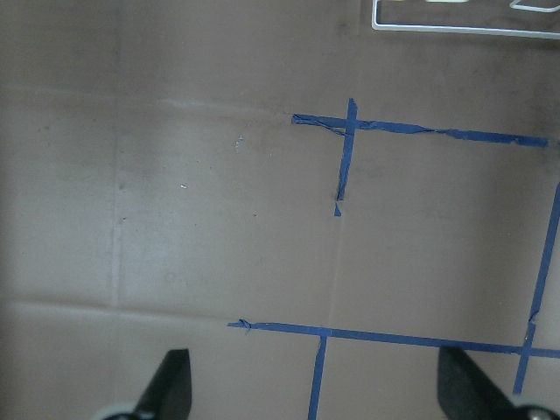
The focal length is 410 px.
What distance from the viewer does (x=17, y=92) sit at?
0.44m

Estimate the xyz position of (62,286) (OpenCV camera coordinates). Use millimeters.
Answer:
(-256, 90, 475)

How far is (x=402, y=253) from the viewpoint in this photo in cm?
46.2

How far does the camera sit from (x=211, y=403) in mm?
498

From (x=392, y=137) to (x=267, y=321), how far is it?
0.25 m

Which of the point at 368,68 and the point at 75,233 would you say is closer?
the point at 368,68

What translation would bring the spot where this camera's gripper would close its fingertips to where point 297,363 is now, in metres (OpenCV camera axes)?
(0.007, 0.126, 0.327)

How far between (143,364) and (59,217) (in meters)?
0.20

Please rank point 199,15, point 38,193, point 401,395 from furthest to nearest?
point 401,395 → point 38,193 → point 199,15

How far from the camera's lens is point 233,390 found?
49.4 cm

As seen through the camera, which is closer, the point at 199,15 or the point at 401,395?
the point at 199,15

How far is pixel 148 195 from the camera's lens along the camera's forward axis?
455 millimetres

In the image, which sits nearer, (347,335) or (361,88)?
(361,88)

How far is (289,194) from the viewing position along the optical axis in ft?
1.48

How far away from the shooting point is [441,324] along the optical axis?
47.5 centimetres

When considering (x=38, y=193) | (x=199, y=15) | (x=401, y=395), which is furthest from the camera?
(x=401, y=395)

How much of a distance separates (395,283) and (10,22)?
19.96 inches

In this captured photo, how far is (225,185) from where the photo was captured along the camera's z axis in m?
0.45

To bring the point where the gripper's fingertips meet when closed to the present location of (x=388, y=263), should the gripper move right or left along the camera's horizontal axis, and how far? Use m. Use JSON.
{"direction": "right", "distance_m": 0.109}

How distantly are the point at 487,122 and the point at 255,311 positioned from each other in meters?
0.33

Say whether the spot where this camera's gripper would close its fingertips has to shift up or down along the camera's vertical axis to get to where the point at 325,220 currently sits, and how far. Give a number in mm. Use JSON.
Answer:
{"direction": "up", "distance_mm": 46}

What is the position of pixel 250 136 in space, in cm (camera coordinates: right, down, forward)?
(-3.4, -8.0, 44.2)

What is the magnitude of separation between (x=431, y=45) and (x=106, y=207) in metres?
0.39

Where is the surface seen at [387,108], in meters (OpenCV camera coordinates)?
(0.113, -0.109, 0.435)

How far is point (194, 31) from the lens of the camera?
1.395 ft

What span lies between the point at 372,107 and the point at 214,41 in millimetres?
180

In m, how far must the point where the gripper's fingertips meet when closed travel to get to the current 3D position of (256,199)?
0.30
